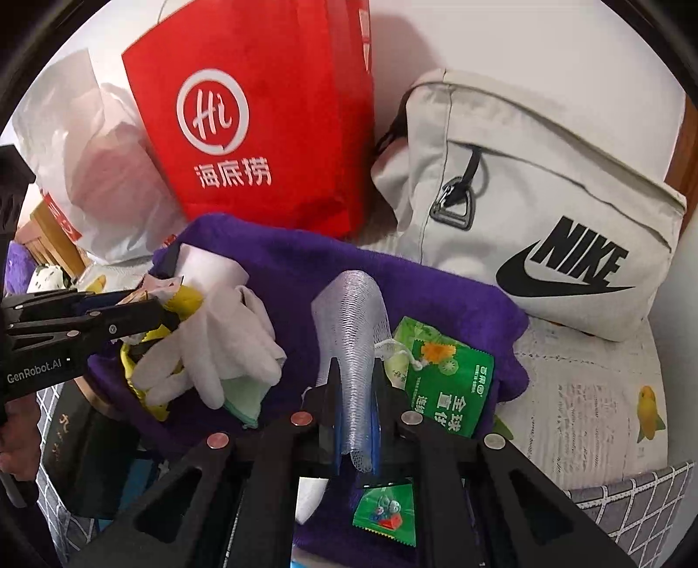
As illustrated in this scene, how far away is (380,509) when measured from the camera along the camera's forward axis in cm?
11.1

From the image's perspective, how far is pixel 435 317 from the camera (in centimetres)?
19.2

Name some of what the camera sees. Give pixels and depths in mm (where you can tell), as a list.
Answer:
- green wipes pack [449,385]: 144 mm
- grey Nike bag [545,219]: 148 mm
- clear mesh pouch [351,323]
- towel [436,284]: 197 mm
- dark box [74,441]

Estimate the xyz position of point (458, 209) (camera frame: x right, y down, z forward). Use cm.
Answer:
(7.6, -6.4, 17.8)

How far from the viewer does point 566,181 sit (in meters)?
0.134

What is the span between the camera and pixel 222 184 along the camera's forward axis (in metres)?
0.227

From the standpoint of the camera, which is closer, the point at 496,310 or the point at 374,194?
the point at 496,310

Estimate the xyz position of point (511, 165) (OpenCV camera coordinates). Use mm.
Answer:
(109, -91, 147)

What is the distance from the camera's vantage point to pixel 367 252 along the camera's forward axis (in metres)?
0.216

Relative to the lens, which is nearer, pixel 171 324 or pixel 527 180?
pixel 527 180

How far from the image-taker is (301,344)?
7.94 inches

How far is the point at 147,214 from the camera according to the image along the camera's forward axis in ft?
0.837

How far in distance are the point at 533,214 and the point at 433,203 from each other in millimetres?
76

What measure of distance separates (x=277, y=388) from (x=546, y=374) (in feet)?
0.705

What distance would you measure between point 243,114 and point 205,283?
0.144 m

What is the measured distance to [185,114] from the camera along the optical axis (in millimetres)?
164

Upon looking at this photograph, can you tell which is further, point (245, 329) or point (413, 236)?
point (413, 236)

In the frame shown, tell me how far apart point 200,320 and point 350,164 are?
16.6cm
